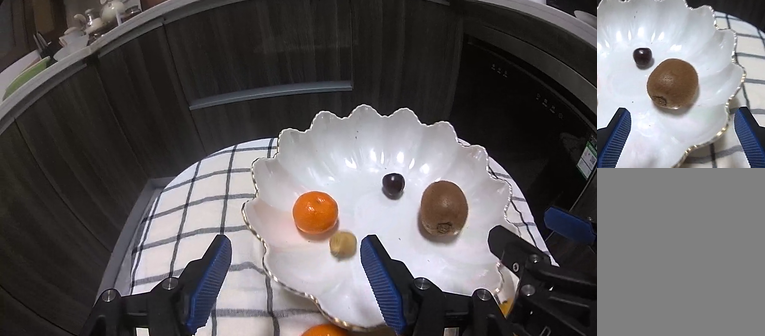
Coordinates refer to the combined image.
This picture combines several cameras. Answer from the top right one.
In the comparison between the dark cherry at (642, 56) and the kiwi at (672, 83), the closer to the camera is the kiwi.
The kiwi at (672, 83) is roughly 6.0 cm across.
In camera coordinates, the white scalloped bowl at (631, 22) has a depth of 31.7 cm.
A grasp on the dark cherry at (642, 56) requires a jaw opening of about 2.8 cm.
